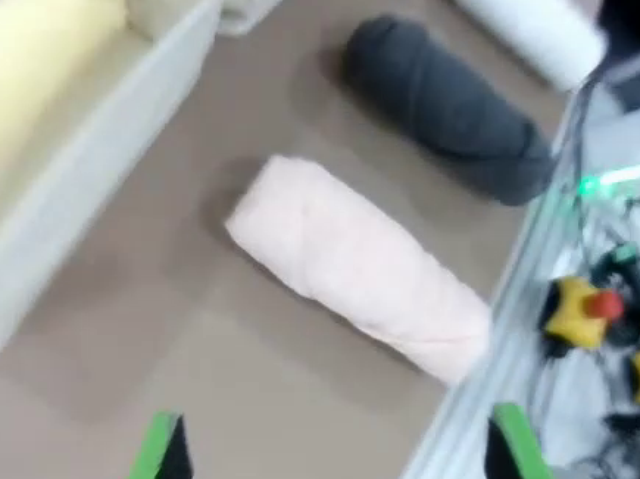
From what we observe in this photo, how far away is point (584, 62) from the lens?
0.499 meters

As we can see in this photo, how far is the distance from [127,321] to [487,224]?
0.332 metres

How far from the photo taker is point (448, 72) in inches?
16.24

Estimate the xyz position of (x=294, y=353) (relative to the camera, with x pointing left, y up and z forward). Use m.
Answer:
(0.019, -0.085, 0.394)

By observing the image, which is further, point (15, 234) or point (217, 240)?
point (217, 240)

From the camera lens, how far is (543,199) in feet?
2.399

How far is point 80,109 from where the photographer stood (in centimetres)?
35.7

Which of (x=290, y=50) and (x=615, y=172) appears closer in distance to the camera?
(x=290, y=50)

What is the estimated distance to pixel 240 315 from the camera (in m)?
0.383

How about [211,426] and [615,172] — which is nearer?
[211,426]

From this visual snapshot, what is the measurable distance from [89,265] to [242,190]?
0.127 m

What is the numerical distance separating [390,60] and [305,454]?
31.4cm

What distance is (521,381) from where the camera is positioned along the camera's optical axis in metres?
0.658

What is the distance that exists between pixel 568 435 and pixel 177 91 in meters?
0.675

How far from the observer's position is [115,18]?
1.140ft

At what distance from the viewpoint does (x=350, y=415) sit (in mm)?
401

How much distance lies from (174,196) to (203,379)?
0.441 feet

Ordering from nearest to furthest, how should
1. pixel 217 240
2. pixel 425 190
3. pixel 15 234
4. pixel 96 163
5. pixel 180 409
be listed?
1. pixel 15 234
2. pixel 96 163
3. pixel 180 409
4. pixel 217 240
5. pixel 425 190

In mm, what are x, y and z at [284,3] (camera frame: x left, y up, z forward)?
(32, 212, 447)

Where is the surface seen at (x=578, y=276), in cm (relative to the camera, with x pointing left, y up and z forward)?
(-35.1, -4.7, 66.5)

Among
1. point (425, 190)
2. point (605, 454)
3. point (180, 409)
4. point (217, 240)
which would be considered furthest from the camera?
point (605, 454)

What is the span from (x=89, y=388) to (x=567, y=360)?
62.6 centimetres

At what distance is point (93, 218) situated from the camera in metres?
0.353
